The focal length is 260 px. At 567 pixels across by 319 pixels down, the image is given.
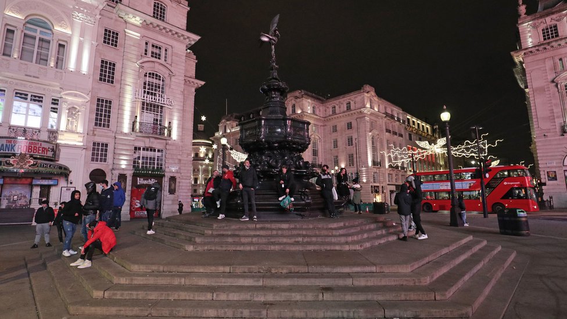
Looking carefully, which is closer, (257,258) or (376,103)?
(257,258)

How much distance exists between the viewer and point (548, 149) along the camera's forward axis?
87.7ft

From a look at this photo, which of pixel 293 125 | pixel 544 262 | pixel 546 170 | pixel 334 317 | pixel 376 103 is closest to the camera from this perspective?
pixel 334 317

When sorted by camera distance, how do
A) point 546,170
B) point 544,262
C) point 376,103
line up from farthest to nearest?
point 376,103 → point 546,170 → point 544,262

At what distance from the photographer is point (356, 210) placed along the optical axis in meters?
15.2

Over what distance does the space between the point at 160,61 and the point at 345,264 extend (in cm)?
2479

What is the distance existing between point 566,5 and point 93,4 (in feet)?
148

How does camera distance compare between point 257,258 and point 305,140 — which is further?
point 305,140

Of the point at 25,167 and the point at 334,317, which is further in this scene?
the point at 25,167

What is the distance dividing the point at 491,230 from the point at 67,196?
82.9 feet

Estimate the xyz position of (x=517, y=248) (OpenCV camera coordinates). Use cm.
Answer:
(732, 278, 806)

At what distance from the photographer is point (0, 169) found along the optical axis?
51.2ft

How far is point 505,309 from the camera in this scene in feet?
12.8

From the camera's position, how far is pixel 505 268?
240 inches

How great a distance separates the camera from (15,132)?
16516mm

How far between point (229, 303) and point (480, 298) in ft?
12.9

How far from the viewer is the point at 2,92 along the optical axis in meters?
16.5

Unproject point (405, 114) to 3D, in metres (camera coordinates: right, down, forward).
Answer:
(28.26, -10.34, 59.50)

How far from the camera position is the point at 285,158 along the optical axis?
994 centimetres

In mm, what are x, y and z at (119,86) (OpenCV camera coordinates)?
(-13647, -6038, 21406)

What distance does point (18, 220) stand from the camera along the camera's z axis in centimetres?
1620

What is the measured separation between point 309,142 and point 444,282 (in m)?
7.16

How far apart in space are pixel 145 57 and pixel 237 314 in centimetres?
2500
